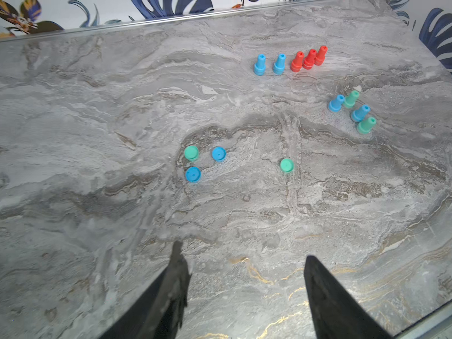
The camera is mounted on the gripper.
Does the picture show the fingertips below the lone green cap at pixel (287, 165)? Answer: Yes.
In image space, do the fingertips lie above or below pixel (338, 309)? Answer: The fingertips appear above pixel (338, 309) in the photo.
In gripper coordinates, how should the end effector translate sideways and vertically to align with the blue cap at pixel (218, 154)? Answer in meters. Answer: Go 0.052 m left and 0.064 m down.
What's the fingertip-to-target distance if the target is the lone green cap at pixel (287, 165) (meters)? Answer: 0.281 m away.
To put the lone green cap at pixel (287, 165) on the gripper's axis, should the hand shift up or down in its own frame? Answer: Go down.
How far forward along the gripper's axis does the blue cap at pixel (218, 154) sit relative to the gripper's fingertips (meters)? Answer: 0.260 m in the pointing direction.
